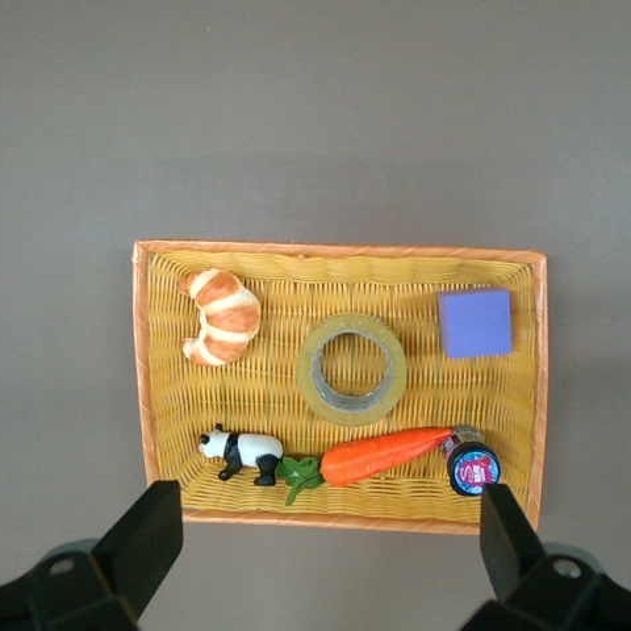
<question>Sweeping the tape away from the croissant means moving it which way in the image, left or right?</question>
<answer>Right.</answer>
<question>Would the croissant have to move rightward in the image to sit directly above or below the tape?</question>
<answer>Yes.</answer>
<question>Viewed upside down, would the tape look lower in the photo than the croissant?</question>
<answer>No.</answer>
